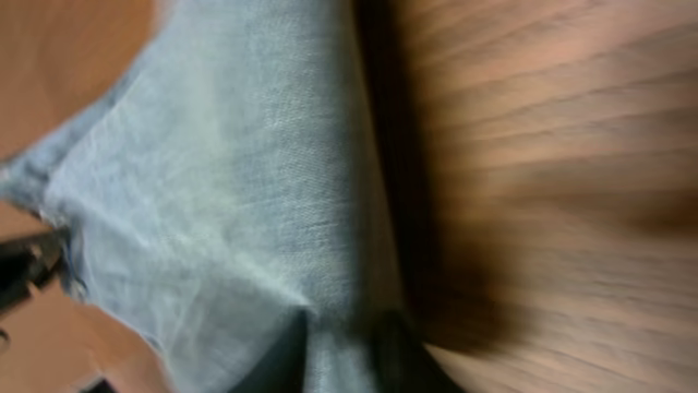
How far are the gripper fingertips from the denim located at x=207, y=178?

Around 15.2 cm.

